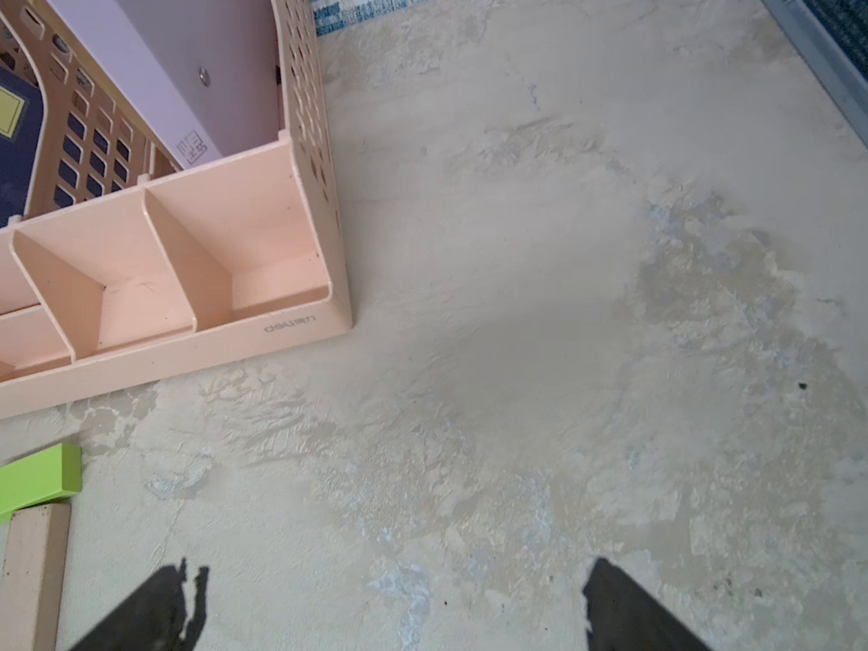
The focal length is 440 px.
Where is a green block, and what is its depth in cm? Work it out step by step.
Position in the image: (36, 479)
Opposite edges: (19, 460), (37, 504)
Span in the image = √((37 − 19)² + (504 − 460)²) = 48 px
True span ≈ 3.2 cm
Distance from the camera = focal length × true span / span in the image = 440 × 3.2 / 48 = 29.3 cm
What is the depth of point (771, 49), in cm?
29.1
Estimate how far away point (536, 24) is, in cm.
34.1
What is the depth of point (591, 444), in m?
0.232
